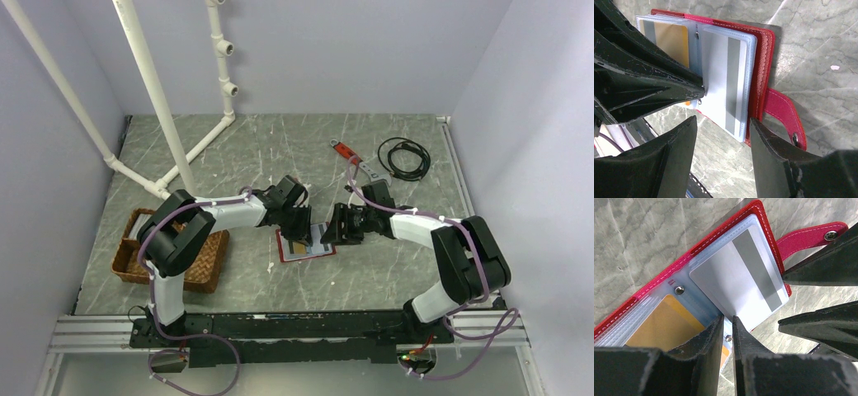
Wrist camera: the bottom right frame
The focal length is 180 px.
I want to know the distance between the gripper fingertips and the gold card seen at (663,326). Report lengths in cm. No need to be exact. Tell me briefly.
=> Straight-line range from the fingertips to the gold card seen at (663,326): 5cm.
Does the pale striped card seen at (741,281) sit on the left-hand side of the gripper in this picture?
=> No
